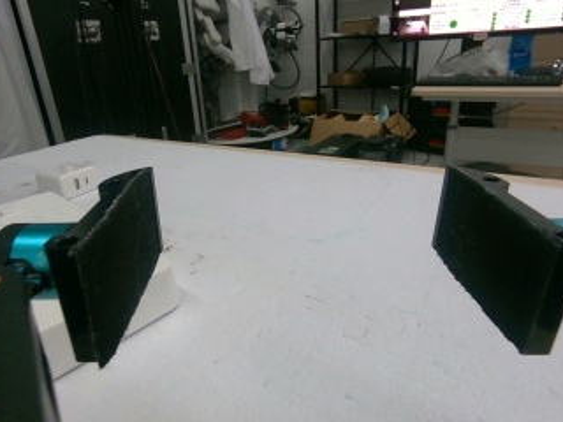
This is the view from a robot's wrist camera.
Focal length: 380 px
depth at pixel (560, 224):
8.0 centimetres
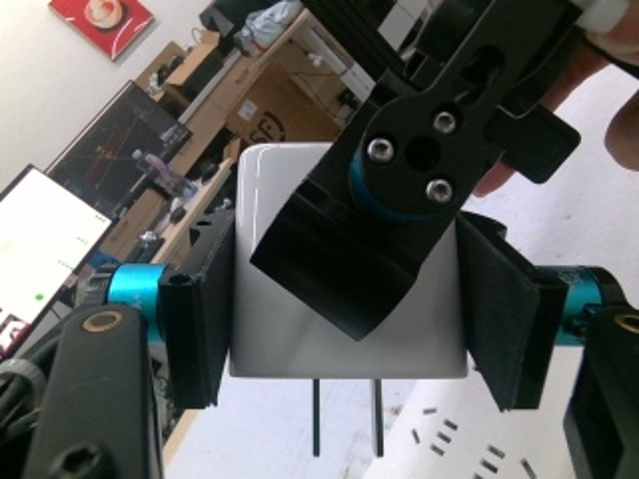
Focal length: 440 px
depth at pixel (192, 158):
253.4 centimetres
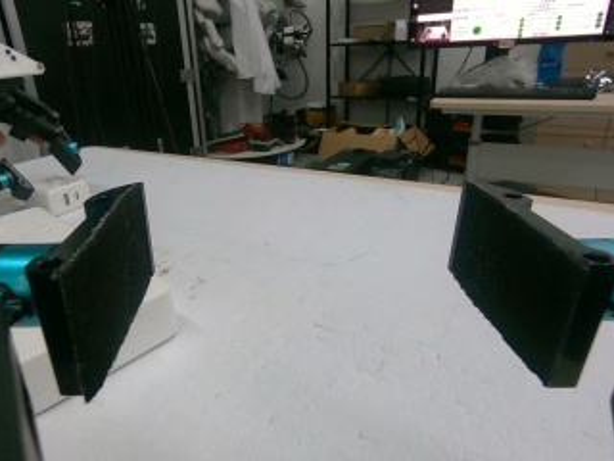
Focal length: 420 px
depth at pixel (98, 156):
65.1 centimetres
